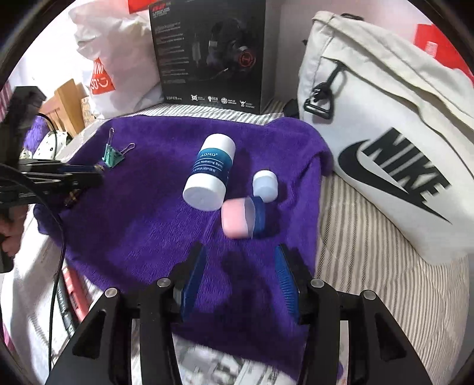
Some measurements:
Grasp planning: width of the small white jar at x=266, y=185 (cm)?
2.3
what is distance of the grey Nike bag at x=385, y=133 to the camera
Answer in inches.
4.7
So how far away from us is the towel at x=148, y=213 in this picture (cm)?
16.6
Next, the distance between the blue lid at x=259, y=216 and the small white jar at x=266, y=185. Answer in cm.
3.0
